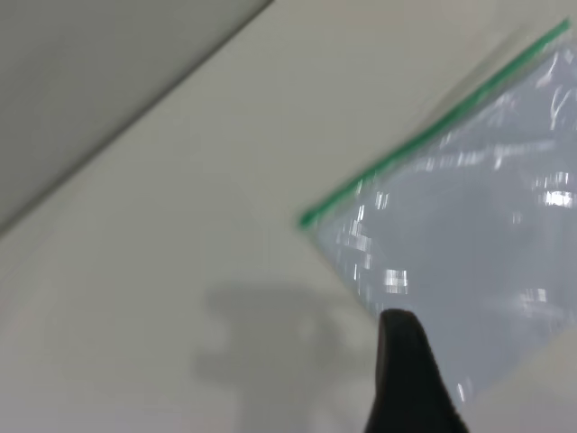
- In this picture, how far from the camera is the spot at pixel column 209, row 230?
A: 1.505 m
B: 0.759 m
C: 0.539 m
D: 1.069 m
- C: 0.539 m
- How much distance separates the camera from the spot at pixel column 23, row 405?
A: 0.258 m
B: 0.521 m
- B: 0.521 m
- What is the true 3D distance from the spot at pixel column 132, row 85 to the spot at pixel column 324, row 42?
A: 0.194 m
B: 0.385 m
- A: 0.194 m
